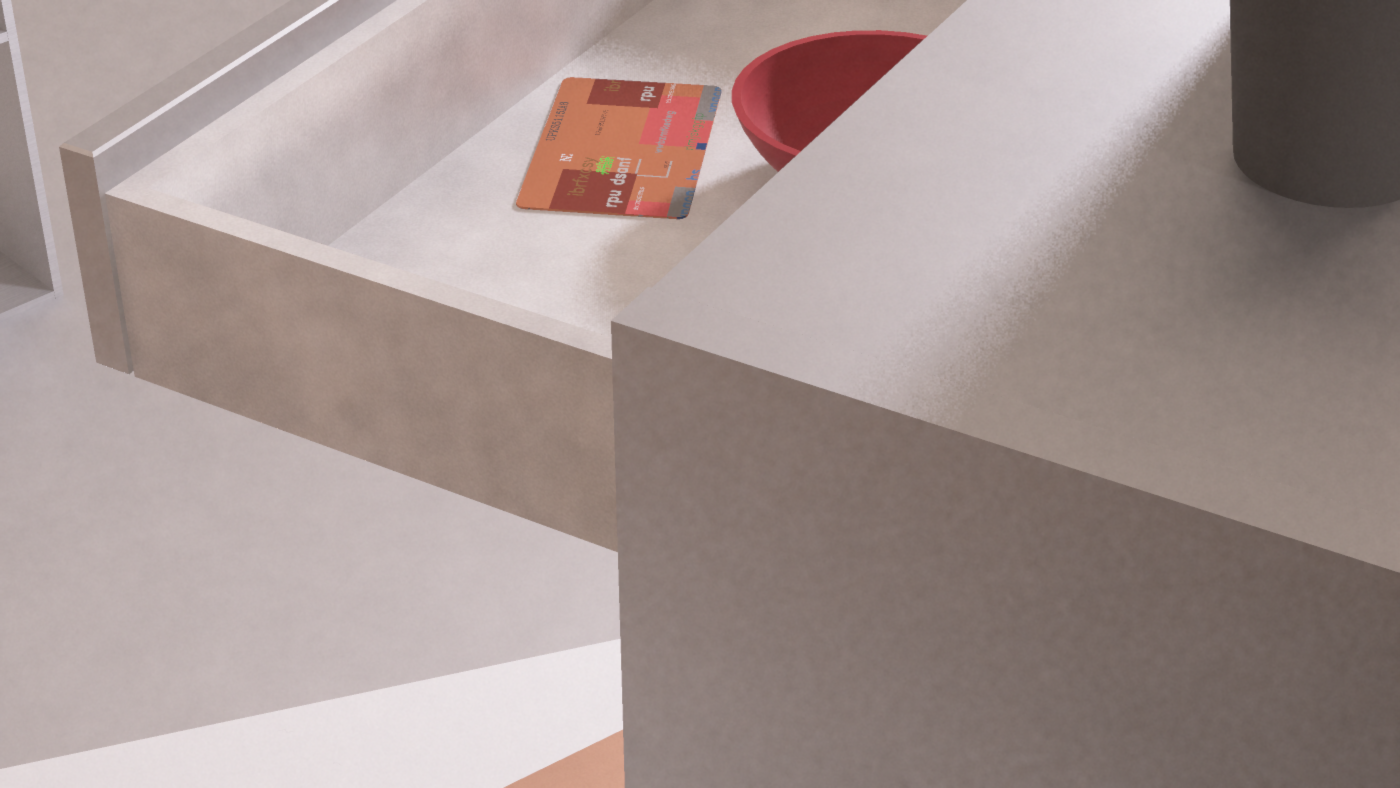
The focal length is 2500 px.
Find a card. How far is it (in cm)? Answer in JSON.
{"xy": [621, 148], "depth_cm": 80.3}
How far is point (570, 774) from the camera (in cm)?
111.7
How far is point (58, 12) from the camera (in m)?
3.311
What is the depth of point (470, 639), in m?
2.268
